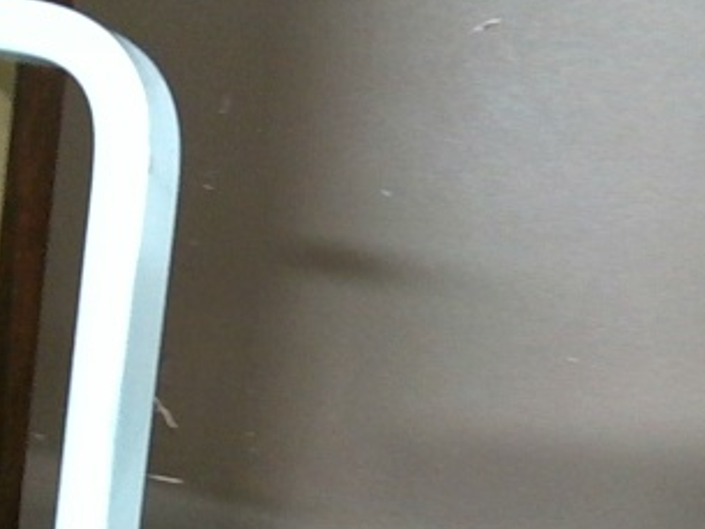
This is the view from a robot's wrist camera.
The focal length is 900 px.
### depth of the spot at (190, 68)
The depth is 27.5 cm.

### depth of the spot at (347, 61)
The depth is 26.3 cm.

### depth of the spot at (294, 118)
The depth is 26.8 cm.

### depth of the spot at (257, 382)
The depth is 27.3 cm.

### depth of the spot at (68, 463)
The depth is 11.6 cm.

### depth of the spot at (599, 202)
The depth is 24.7 cm.

